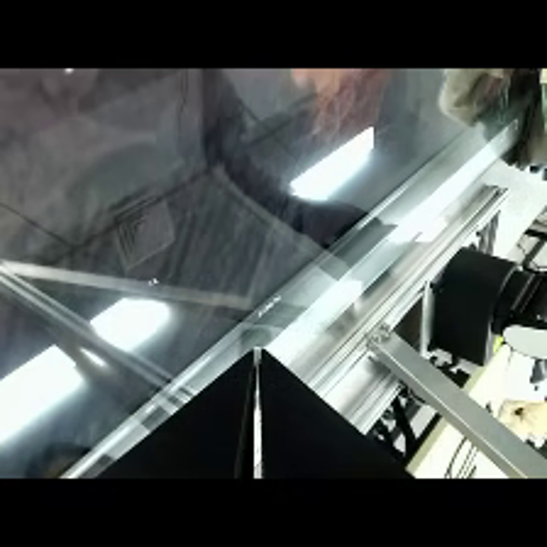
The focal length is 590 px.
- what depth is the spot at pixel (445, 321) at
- Roughly 29.1 in from the viewpoint.
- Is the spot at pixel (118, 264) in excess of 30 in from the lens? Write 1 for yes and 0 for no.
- 0
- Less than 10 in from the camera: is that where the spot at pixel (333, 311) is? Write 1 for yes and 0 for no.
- 0
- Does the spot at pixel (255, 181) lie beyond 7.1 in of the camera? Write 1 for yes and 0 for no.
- 1
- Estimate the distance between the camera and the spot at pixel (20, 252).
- Around 11.8 in.
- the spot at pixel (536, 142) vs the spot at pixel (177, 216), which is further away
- I think the spot at pixel (536, 142).
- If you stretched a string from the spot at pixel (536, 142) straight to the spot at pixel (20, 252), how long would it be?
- Just about 30.2 in.
